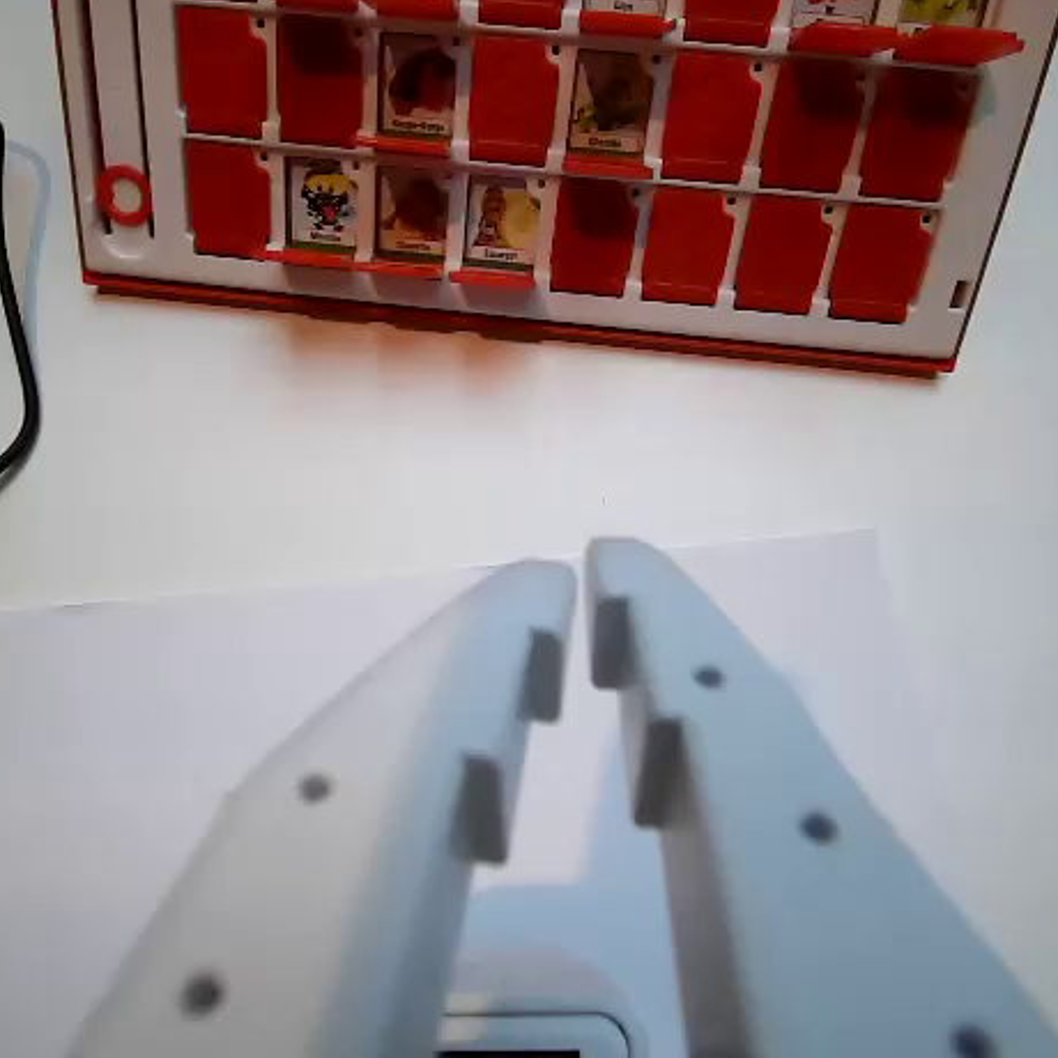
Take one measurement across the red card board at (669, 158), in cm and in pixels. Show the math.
Actual size ≈ 30.4 cm
Endpoints: (74, 158), (1015, 158)
Apparent size = 1015 - 74 = 941 px
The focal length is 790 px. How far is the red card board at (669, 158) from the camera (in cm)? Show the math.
Distance = focal length × actual size / apparent size = 790 × 30.4 / 941 = 25.5 cm
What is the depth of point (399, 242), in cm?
27.7
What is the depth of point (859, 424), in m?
0.28
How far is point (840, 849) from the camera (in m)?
0.06
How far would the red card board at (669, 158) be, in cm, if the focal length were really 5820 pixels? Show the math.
Distance = focal length × actual size / apparent size = 5820 × 30.4 / 941 = 188.0 cm
